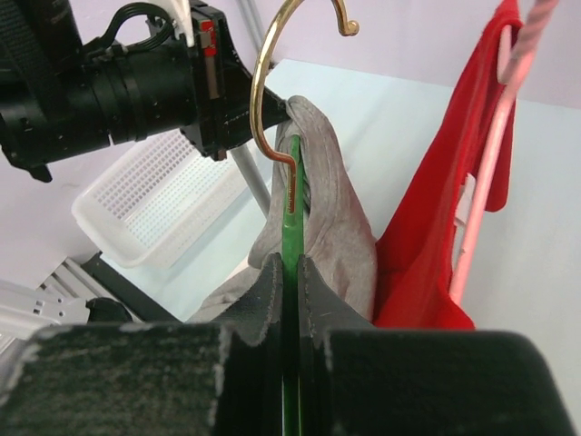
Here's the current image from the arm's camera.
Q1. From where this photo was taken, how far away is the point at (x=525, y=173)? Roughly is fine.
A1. Around 61 centimeters.

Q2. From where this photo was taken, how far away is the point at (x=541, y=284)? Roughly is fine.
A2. Around 50 centimeters.

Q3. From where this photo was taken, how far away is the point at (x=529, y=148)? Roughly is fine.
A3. Around 64 centimeters.

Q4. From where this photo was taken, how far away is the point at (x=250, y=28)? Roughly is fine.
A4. Around 95 centimeters.

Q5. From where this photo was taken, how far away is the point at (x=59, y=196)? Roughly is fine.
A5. Around 73 centimeters.

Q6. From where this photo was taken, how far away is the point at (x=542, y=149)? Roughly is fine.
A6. Around 63 centimeters.

